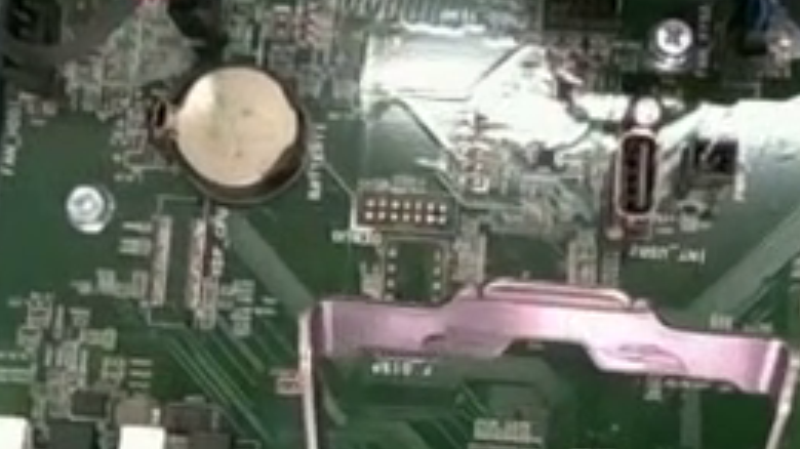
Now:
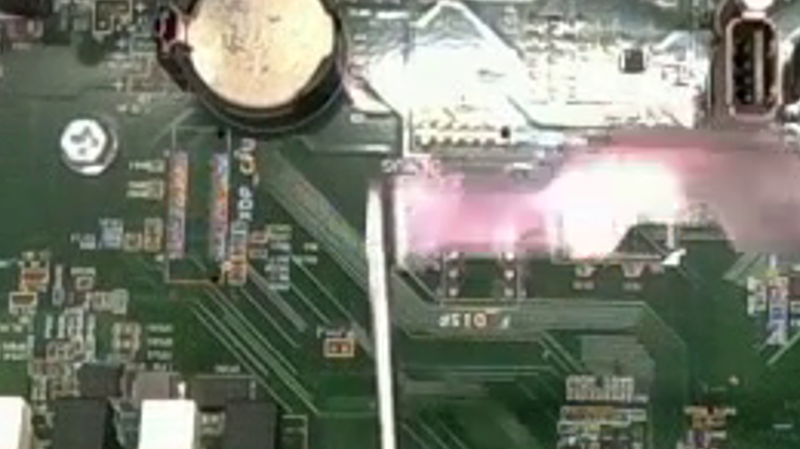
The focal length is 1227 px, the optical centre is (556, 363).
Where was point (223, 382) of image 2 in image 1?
[190, 411]
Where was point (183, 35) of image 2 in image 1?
[171, 122]
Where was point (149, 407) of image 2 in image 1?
[127, 432]
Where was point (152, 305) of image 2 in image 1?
[135, 343]
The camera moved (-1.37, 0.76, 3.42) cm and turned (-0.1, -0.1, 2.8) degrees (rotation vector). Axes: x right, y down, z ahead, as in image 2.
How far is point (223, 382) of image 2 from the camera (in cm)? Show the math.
Match in image 1: (190, 411)
Lens distortion: small
Without the rotation = (190, 411) rotated by (0.1, 0.1, -2.8) degrees = (195, 427)
Disparity in y = 427 - 382 = 45 px
Pixels from centre = 427 - 363 = 64 px
Depth = (focal length * move down - pixels from centre * move ahead) / disparity = (1227 * 0.76 - 64 * 3.42) / 45 = (932.52 - 218.88) / 45 = 713.64 / 45 = 15.9 cm
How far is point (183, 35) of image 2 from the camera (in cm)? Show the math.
Match in image 1: (171, 122)
Lens distortion: small
Without the rotation = (171, 122) rotated by (0.1, 0.1, -2.8) degrees = (162, 139)
Disparity in y = 139 - 35 = 104 px
Pixels from centre = 139 - 363 = -224 px
Depth = (focal length * move down - pixels from centre * move ahead) / disparity = (1227 * 0.76 - (-224) * 3.42) / 104 = (932.52 - (-766.08)) / 104 = 1698.6 / 104 = 16.3 cm
